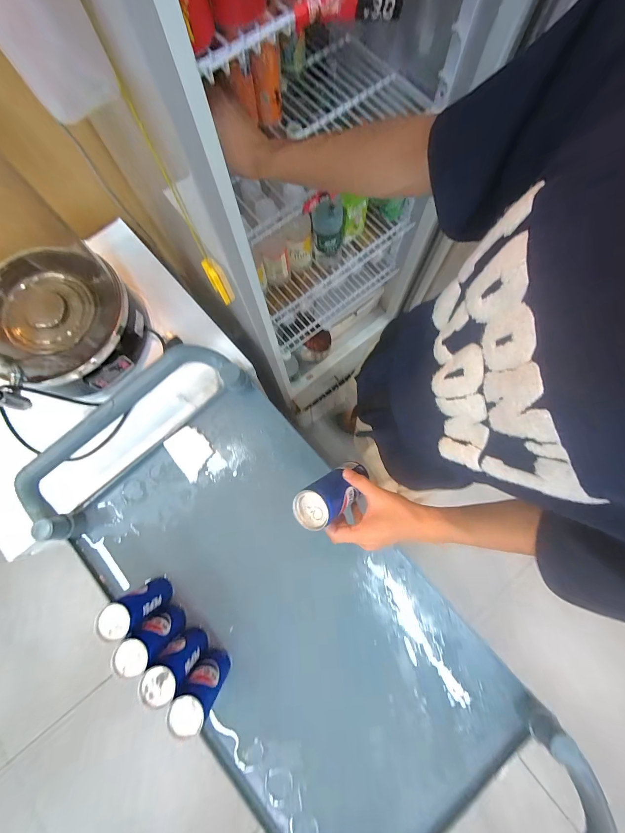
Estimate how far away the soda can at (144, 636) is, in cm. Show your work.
Opposite edges: (179, 606), (116, 674)
Physical size: about 15.8 cm
Apparent size = sqrt((179 - 116)^2 + (674 - 606)^2) = 93 px
Focal length: about 320 px
Distance = focal length * physical size / apparent size = 320 * 15.8 / 93 = 54.4 cm
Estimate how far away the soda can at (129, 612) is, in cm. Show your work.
Opposite edges: (98, 634), (171, 583)
Physical size: about 15.6 cm
Apparent size = sqrt((171 - 98)^2 + (634 - 583)^2) = 89 px
Distance = focal length * physical size / apparent size = 320 * 15.6 / 89 = 56.1 cm
